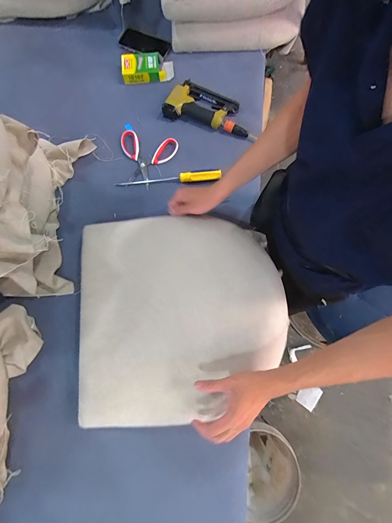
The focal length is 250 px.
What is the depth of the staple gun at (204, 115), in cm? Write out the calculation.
Edge pixels: (161, 109), (248, 131)
Actual size across the view: about 25.9 cm
Size in the image = sqrt((248 - 161)^2 + (131 - 109)^2) = 90 px
Depth = focal length * actual size / size in the image = 250 * 25.9 / 90 = 71.9 cm
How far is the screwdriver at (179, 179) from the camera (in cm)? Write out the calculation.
Edge pixels: (114, 184), (221, 174)
Actual size across the view: about 29.6 cm
Size in the image = sqrt((221 - 114)^2 + (184 - 174)^2) = 107 px
Depth = focal length * actual size / size in the image = 250 * 29.6 / 107 = 69.2 cm
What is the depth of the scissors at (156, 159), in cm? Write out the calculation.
Edge pixels: (120, 146), (179, 146)
Actual size across the view: about 16.3 cm
Size in the image = 179 - 120 = 59 px
Depth = focal length * actual size / size in the image = 250 * 16.3 / 59 = 69.1 cm
